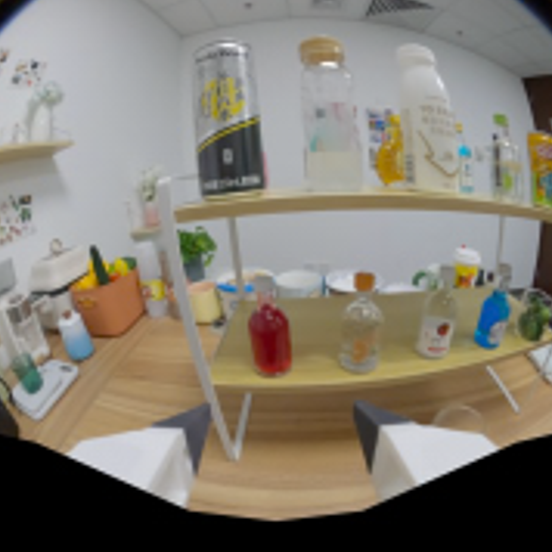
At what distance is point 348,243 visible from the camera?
2043 millimetres

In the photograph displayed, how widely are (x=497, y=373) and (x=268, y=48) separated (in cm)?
235.2

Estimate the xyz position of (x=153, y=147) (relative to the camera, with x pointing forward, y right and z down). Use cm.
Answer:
(144.3, -77.0, -81.2)

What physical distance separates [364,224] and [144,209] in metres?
1.540

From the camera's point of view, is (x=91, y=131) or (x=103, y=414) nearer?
(x=103, y=414)

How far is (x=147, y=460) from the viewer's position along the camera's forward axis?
64 mm

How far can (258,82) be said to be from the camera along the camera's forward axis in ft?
5.440

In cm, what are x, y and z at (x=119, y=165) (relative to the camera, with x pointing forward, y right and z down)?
(112.7, -79.5, -56.2)

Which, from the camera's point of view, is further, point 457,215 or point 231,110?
point 457,215

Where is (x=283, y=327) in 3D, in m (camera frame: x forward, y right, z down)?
(0.241, 0.007, 0.046)

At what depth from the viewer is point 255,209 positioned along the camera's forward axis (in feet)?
0.614

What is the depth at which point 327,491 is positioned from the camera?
0.250 meters

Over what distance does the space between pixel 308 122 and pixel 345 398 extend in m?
0.403

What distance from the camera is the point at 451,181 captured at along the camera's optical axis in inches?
7.06

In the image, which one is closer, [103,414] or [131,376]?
[103,414]

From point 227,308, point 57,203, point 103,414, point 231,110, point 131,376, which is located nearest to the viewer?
point 231,110

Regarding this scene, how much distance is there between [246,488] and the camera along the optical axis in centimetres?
26.3

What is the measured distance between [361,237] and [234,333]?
73.28 inches

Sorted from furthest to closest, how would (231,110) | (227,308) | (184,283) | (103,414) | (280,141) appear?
(280,141), (227,308), (103,414), (184,283), (231,110)

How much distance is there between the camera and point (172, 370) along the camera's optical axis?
507mm

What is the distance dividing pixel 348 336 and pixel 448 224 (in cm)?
221.5

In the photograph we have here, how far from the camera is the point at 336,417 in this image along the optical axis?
0.373m

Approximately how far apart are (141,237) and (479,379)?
1.561 metres
